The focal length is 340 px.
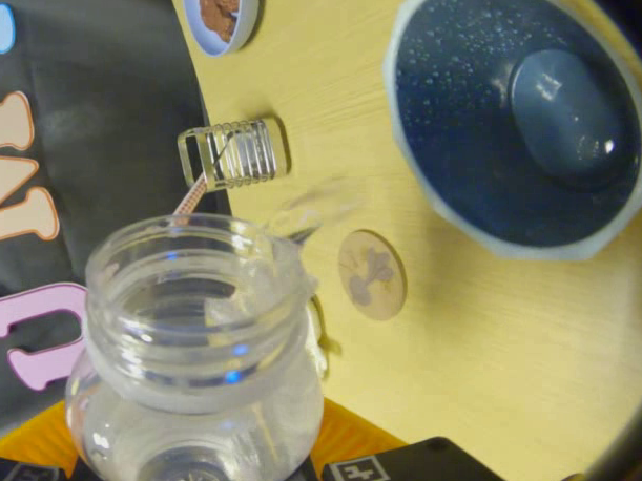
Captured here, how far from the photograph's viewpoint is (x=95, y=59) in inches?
19.21

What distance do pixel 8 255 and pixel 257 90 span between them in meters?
0.589

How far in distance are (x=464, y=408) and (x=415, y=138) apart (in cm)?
21.4

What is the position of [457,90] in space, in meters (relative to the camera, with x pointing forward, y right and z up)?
(0.100, 0.051, 0.055)

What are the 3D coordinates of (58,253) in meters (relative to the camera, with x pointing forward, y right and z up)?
(0.522, -0.498, -0.028)

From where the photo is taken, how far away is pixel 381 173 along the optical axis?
0.794 feet

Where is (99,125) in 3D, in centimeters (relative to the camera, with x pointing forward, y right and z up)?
(52.5, -40.3, 26.5)

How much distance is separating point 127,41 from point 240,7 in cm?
44.7

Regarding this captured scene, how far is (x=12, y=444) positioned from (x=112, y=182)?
24.76 inches

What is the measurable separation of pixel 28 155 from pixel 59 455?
2.218 feet

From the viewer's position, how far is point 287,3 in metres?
0.241

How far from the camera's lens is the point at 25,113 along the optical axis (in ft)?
1.446

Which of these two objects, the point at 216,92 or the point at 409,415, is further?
the point at 216,92

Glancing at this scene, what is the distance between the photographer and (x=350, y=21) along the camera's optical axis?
0.650ft

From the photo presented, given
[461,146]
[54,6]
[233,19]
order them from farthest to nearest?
1. [54,6]
2. [233,19]
3. [461,146]

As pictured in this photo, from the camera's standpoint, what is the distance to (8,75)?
0.399m

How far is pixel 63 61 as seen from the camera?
45.5 centimetres

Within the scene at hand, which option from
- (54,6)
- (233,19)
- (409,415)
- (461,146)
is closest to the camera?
(461,146)

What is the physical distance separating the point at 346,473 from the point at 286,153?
334 millimetres

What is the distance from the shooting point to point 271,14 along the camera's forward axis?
10.51 inches

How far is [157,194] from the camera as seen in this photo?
1.996 ft

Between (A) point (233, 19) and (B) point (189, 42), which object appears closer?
(A) point (233, 19)
